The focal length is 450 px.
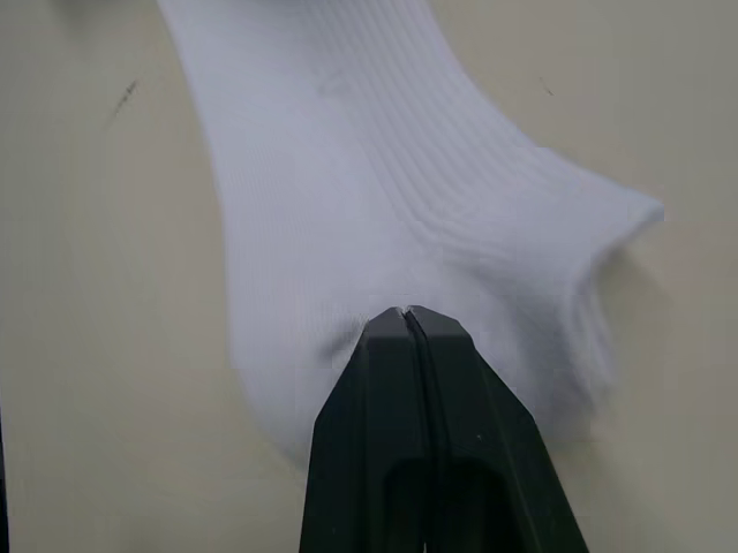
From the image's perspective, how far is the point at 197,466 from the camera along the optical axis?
3.89 inches

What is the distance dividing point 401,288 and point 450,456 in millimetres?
50

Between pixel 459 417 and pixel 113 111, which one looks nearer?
pixel 459 417

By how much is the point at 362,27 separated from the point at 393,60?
1.9 centimetres

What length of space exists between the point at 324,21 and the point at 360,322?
10.8cm

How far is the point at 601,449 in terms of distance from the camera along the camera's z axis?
0.093m

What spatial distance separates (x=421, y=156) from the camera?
12.0 cm

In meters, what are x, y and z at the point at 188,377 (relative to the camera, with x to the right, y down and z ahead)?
(-0.042, 0.024, 0.104)

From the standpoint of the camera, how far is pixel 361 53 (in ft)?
0.469

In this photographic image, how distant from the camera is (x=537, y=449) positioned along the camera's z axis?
61mm

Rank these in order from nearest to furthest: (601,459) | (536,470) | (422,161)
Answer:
1. (536,470)
2. (601,459)
3. (422,161)

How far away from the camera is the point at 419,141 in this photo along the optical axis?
0.123 meters

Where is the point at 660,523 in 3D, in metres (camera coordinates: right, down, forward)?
(0.061, 0.052, 0.093)

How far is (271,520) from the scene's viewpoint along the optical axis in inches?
3.71

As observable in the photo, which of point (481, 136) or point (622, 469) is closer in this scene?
point (622, 469)

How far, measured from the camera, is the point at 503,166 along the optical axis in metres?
0.116

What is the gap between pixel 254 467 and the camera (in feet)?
0.319

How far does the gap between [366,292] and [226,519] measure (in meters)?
0.057

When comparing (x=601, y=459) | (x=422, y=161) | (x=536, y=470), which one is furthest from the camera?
(x=422, y=161)

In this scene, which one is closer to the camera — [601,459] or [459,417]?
[459,417]

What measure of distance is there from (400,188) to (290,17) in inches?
3.21

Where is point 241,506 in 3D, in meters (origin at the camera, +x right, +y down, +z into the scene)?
(-0.027, 0.050, 0.096)

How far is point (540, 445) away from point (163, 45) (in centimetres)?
16.4
